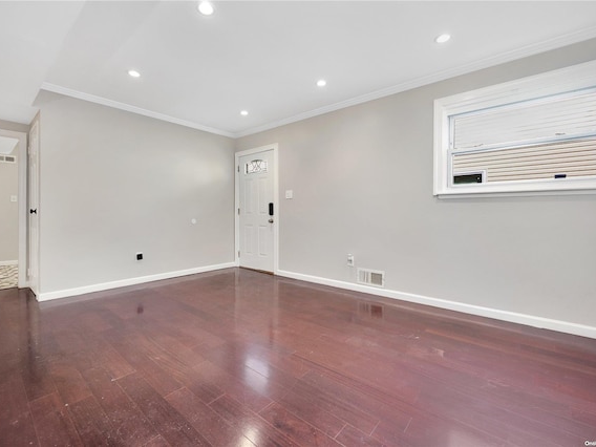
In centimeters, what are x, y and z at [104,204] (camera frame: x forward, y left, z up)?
(360, 266, 27)

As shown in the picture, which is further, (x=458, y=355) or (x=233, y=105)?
(x=233, y=105)

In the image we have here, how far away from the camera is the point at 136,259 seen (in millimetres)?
3946

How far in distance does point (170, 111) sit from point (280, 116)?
168 centimetres

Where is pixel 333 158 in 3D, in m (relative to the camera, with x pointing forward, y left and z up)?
(3.93, -0.50, 0.93)

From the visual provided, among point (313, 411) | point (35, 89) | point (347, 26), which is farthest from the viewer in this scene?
point (35, 89)

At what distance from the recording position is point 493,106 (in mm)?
2825

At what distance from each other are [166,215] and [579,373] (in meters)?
4.80

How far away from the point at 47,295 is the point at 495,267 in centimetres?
503

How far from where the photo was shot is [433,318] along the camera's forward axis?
111 inches

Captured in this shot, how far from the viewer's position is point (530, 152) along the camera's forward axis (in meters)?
2.67

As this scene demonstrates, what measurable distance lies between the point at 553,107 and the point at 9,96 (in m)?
5.45

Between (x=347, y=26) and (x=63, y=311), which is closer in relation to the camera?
(x=347, y=26)

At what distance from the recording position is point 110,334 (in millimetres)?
2345

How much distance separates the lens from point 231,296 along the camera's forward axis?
345cm

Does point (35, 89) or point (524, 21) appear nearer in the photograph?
point (524, 21)

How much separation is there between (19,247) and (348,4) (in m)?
5.07

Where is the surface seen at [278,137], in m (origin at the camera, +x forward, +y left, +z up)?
(4.58, 0.34, 1.45)

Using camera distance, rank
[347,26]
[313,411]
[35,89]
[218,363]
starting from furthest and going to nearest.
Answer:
[35,89] > [347,26] > [218,363] > [313,411]

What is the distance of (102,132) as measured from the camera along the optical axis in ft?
11.6

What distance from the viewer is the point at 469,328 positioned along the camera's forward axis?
2.57 metres

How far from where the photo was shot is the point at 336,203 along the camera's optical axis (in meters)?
3.91

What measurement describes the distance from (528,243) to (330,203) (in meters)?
2.21
